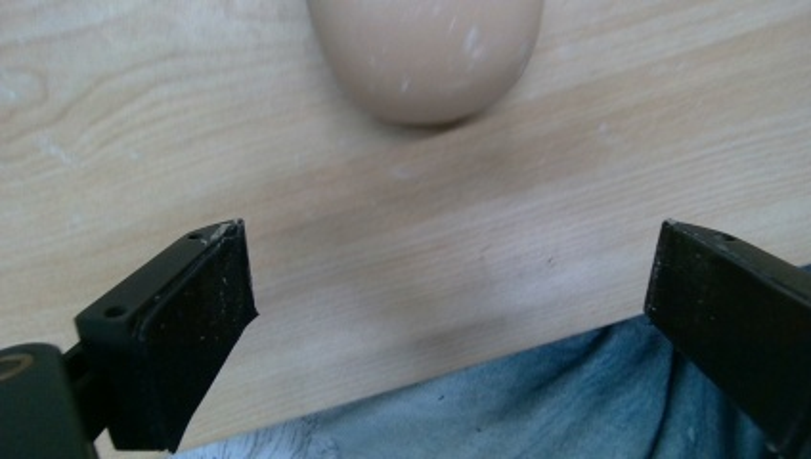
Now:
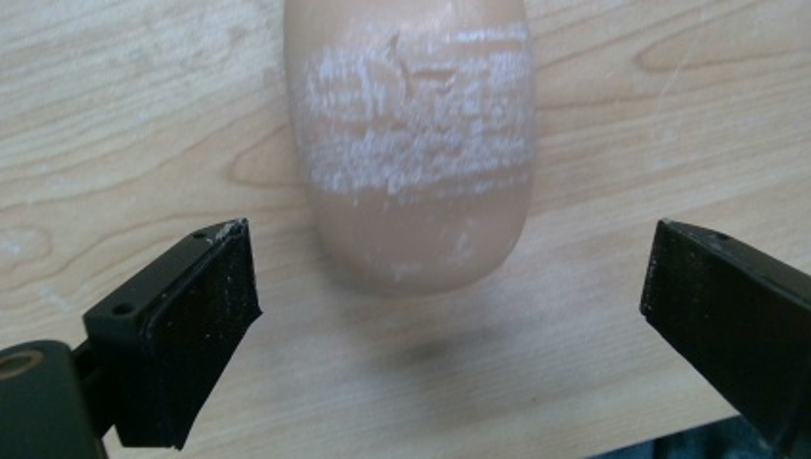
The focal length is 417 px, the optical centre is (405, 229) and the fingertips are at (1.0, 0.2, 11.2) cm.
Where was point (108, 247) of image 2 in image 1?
[106, 91]
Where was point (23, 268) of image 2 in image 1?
[21, 116]
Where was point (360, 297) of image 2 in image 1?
[370, 144]
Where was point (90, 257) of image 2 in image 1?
[89, 102]
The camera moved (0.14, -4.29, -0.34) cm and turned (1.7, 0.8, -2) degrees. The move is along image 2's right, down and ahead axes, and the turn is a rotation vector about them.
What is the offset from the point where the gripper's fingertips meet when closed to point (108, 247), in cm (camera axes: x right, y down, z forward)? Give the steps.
In image 1: (106, 91)
Lens distortion: small
Corrected for the turn = (106, 91) rotated by (-1.7, -0.8, 2) degrees = (105, 93)
Shift in y = 93 − 247 = -154 px
Pixels from centre = 93 − 229 = -136 px
Depth = (focal length × move down − pixels from centre × move ahead) ÷ shift = (417 × (-4.29) − (-136) × (-0.34)) ÷ (-154) = (-1788.93 − 46.24) ÷ (-154) = -1835.17 ÷ (-154) = 11.9 cm
Right of the camera = (x − centre x) × depth ÷ focal length = (108 − 405) × 11.9 ÷ 417 = -8.5 cm
Down from the camera = (y − centre y) × depth ÷ focal length = (247 − 229) × 11.9 ÷ 417 = 0.5 cm
Offset = (right, down, depth) − fingertips = (-8.5, 0.5, 11.9) − (1.0, 0.2, 11.2) = (-9.5, 0.3, 0.7) cm
If I closed now, would that point be between the fingertips? no
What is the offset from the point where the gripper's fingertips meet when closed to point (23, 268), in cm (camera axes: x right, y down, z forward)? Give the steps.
In image 1: (21, 116)
Lens distortion: small
Corrected for the turn = (21, 116) rotated by (-1.7, -0.8, 2) degrees = (17, 114)
Shift in y = 114 − 268 = -154 px
Pixels from centre = 114 − 229 = -115 px
Depth = (focal length × move down − pixels from centre × move ahead) ÷ shift = (417 × (-4.29) − (-115) × (-0.34)) ÷ (-154) = (-1788.93 − 39.1) ÷ (-154) = -1828.03 ÷ (-154) = 11.9 cm
Right of the camera = (x − centre x) × depth ÷ focal length = (23 − 405) × 11.9 ÷ 417 = -10.9 cm
Down from the camera = (y − centre y) × depth ÷ focal length = (268 − 229) × 11.9 ÷ 417 = 1.1 cm
Offset = (right, down, depth) − fingertips = (-10.9, 1.1, 11.9) − (1.0, 0.2, 11.2) = (-11.9, 0.9, 0.7) cm
If I closed now, would that point be between the fingertips? no
